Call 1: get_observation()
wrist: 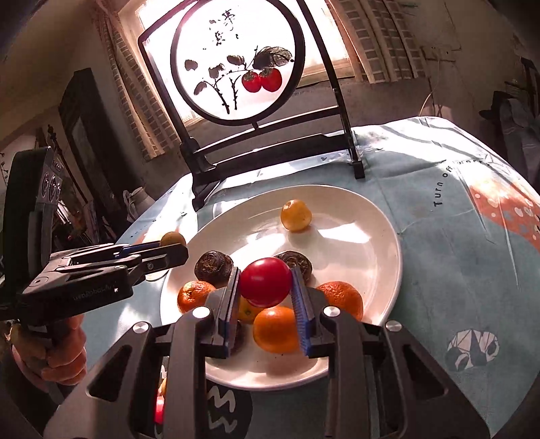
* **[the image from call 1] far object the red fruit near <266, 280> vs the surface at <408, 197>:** surface at <408, 197>
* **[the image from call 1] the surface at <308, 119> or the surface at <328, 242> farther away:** surface at <308, 119>
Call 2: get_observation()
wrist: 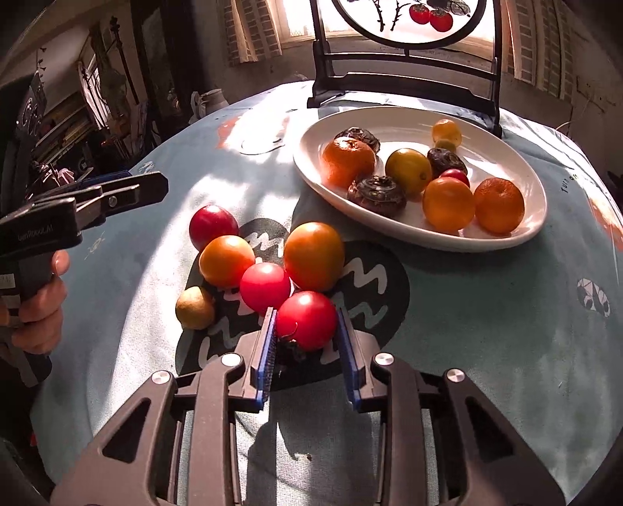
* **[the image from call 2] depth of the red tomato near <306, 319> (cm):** 10.6
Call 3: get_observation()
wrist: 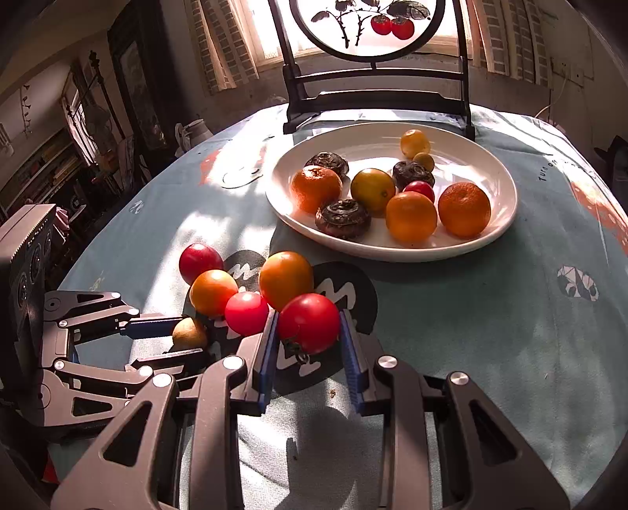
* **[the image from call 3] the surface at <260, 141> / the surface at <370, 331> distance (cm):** 41.2
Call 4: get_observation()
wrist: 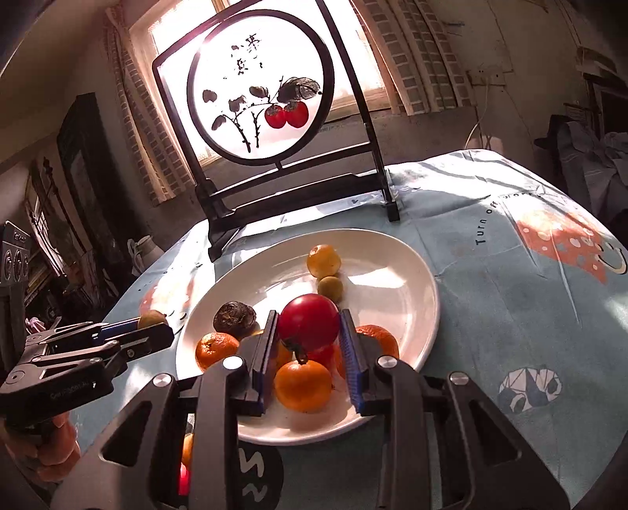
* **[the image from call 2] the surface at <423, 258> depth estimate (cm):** 15.0
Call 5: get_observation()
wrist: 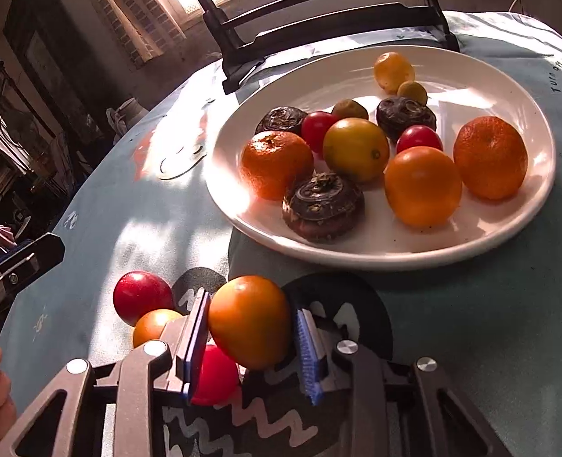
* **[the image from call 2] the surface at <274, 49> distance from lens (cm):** 82.5
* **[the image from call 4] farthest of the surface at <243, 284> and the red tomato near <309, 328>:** surface at <243, 284>
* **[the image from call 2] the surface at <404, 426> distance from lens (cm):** 4.8
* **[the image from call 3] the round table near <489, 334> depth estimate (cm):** 11.6
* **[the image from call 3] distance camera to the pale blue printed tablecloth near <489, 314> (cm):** 12.4
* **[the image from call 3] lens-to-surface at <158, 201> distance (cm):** 34.2
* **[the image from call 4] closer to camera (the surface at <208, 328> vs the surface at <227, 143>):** surface at <208, 328>
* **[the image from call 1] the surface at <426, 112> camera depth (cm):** 64.1
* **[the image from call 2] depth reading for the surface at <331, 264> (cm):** 13.2
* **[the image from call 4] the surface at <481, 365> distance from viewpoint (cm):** 12.3
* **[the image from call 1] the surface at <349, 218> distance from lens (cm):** 23.2
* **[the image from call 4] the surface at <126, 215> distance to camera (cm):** 126.3
